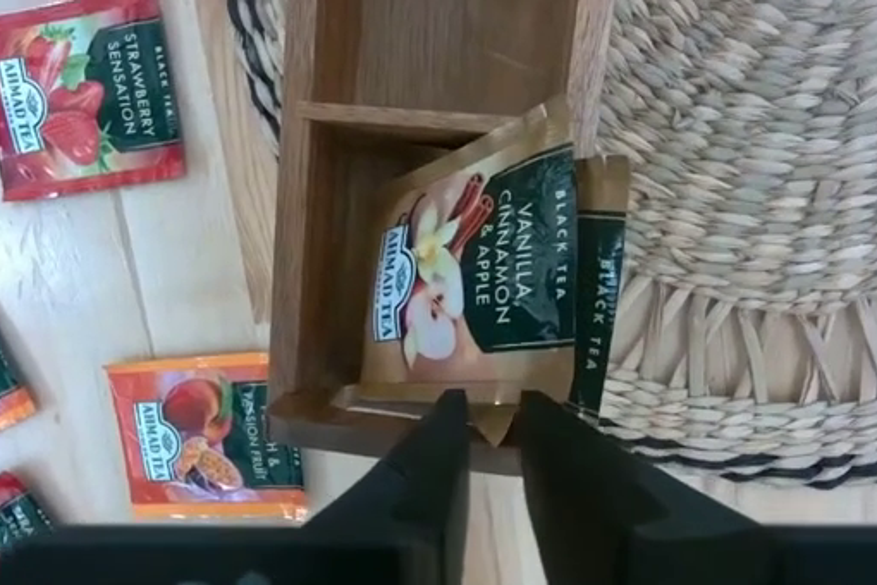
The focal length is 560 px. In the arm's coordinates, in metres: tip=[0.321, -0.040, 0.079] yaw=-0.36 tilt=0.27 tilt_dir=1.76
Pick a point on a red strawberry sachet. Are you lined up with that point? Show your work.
Red strawberry sachet: pixel (73, 66)
Where the gripper would land: (497, 391)
Offset right in the image ≈ -0.156 m
Offset up in the image ≈ 0.094 m
Image right, in the arm's axes = (cos(yaw), sin(yaw)) = (cos(-0.36), sin(-0.36)) = (0.936, -0.352)
Image up, in the arm's axes = (-sin(yaw), cos(yaw)) = (0.352, 0.936)
Move = offset right × image right + offset up × image up = -0.156 × (0.936, -0.352) + 0.094 × (0.352, 0.936) = (-0.113, 0.143) m
Goal = tip + move = (0.321, -0.040) + (-0.113, 0.143) = (0.208, 0.103) m
Distance to move = √((-0.113)² + 0.143²) = 0.182 m
Lined up (within 0.02 m)? 0.182 ≥ 0.02, so no
